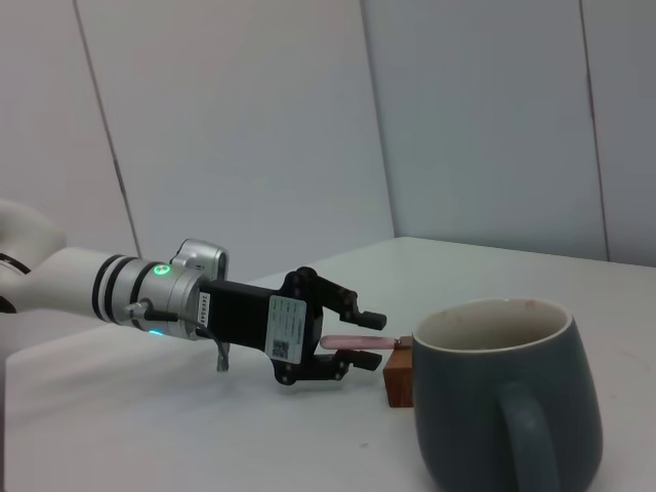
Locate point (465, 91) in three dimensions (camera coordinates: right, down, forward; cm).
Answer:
(17.9, -21.4, 85.5)

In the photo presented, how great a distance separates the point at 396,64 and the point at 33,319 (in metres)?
0.618

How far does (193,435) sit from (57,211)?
44.6cm

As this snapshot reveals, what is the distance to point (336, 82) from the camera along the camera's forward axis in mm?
955

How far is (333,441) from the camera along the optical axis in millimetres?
414

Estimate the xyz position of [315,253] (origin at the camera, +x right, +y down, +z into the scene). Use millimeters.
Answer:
(-31, 10, 972)

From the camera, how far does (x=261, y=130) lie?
90.5 centimetres

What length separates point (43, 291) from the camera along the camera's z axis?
519 mm

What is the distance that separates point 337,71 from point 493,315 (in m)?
0.682

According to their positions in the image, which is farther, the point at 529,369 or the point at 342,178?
the point at 342,178

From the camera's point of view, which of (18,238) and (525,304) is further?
(18,238)

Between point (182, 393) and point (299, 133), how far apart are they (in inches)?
19.57

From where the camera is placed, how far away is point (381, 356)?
505 millimetres

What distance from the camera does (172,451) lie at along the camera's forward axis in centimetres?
44.2

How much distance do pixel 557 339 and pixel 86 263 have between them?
391 millimetres

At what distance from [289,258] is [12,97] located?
42.3 centimetres

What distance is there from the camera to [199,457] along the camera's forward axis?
42.6cm

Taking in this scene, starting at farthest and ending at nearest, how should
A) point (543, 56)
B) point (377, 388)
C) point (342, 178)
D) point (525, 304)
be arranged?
point (342, 178)
point (543, 56)
point (377, 388)
point (525, 304)

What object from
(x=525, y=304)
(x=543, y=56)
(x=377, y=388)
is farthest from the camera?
(x=543, y=56)

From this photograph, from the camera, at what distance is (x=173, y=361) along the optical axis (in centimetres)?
63.3

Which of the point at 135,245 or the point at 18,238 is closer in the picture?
the point at 18,238

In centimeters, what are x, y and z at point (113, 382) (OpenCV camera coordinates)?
(-21.4, 13.1, 60.5)

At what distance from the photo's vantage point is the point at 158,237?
2.788 feet
